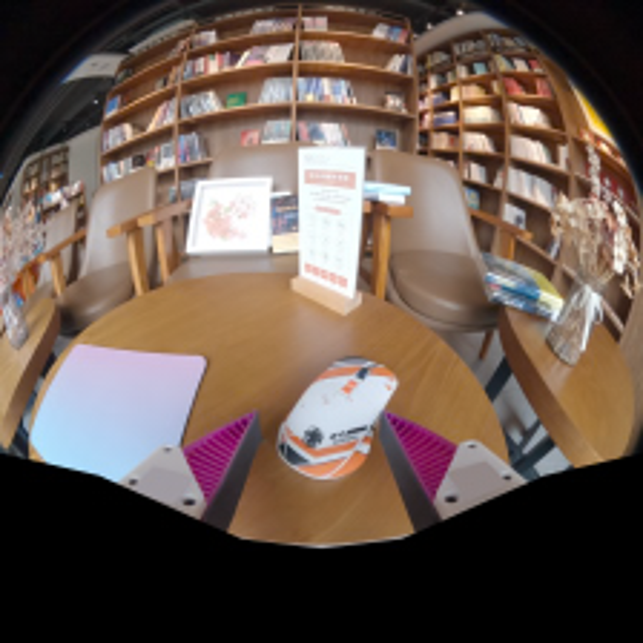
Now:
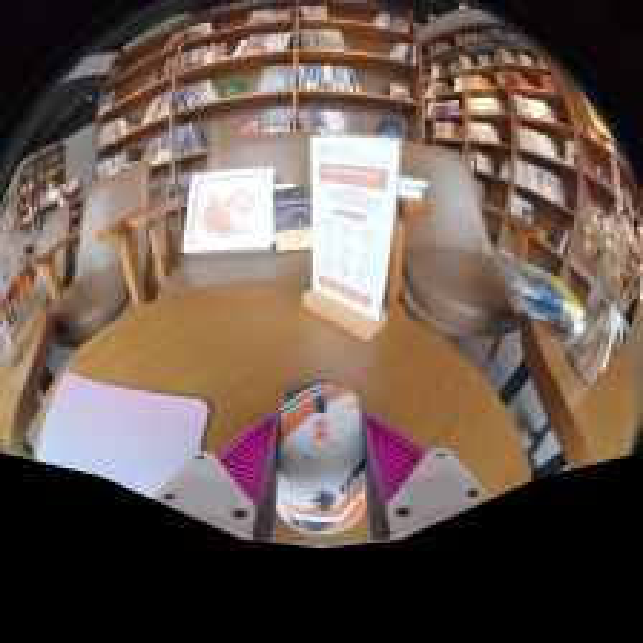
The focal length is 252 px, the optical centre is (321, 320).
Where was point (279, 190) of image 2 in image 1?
[276, 198]
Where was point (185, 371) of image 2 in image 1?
[187, 337]
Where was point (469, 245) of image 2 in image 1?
[457, 249]
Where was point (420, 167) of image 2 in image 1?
[408, 176]
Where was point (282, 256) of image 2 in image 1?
[278, 258]
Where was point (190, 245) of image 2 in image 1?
[193, 246]
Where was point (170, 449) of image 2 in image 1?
[169, 394]
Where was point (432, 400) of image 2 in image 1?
[398, 361]
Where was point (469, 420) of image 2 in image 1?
[434, 380]
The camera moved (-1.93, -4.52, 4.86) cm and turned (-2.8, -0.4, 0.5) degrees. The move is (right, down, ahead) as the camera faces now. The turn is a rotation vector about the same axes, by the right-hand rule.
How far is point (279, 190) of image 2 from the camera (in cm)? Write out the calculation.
Match in image 1: (276, 198)
Lens distortion: too large to triangulate
Depth by eye ≈ 70.8 cm
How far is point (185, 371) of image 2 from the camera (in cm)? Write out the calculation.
Match in image 1: (187, 337)
Lens distortion: too large to triangulate
Depth by eye ≈ 23.5 cm
